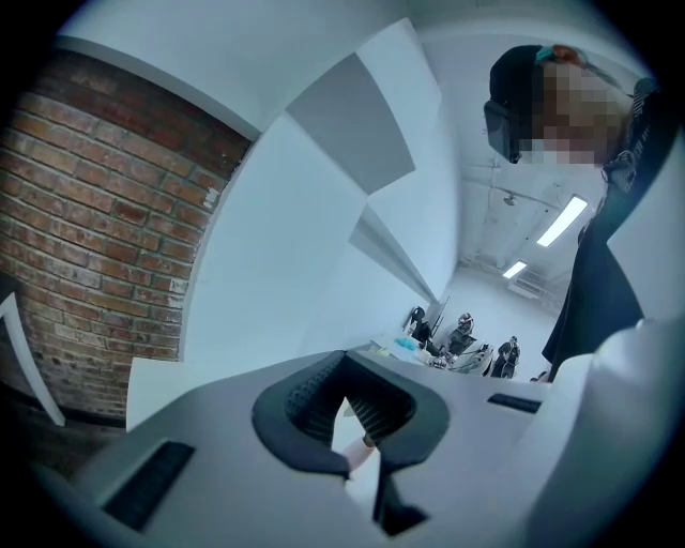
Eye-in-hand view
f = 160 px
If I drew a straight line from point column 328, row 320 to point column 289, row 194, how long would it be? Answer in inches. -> 33.0 inches
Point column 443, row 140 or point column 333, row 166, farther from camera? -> point column 443, row 140
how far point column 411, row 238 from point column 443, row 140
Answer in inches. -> 36.5 inches
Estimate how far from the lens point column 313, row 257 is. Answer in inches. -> 20.2 inches
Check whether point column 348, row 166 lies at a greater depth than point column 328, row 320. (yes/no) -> no
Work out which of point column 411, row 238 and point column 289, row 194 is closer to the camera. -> point column 289, row 194
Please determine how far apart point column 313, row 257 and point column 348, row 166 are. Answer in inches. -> 12.3 inches
